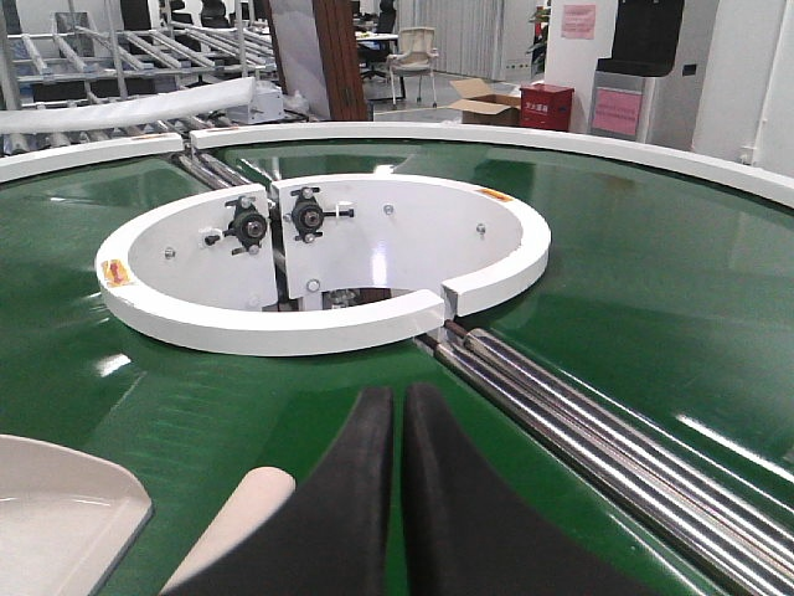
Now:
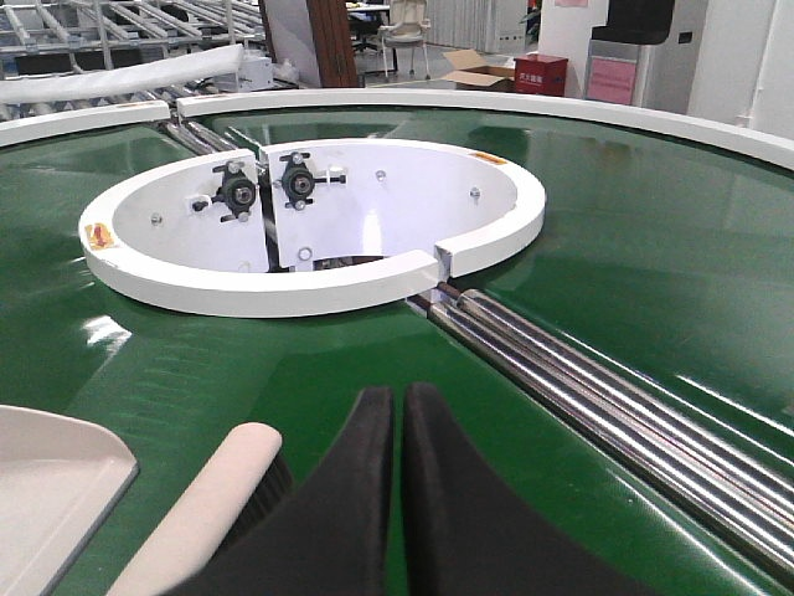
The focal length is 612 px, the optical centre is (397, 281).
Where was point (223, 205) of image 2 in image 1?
[235, 238]
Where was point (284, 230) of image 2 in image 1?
[293, 261]
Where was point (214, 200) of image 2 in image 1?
[225, 234]
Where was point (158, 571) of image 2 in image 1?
out of view
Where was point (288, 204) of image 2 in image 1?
[298, 237]
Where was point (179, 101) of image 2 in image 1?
[192, 133]
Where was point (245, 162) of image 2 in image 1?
[256, 196]
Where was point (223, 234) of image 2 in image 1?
[234, 266]
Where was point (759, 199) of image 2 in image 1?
[762, 238]
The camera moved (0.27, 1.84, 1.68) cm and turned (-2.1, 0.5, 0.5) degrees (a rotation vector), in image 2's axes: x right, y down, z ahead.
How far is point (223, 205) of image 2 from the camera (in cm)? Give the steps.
Match in image 1: (235, 238)
Lens distortion: small
Corrected for the turn = (235, 238) rotated by (2.1, -0.5, -0.5) degrees = (228, 217)
Disparity in y = 217 - 205 = 12 px
Pixels from centre = 217 - 281 = -64 px
Depth = (focal length * move down - pixels from centre * move ahead) / disparity = (612 * 1.84 - (-64) * 1.68) / 12 = (1126.08 - (-107.52)) / 12 = 1233.6 / 12 = 102.8 cm
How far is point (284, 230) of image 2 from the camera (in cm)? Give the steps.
Match in image 1: (293, 261)
Lens distortion: small
Corrected for the turn = (293, 261) rotated by (2.1, -0.5, -0.5) degrees = (287, 239)
Disparity in y = 239 - 230 = 9 px, too small to triangulate
Depth by eye ~ 114.8 cm
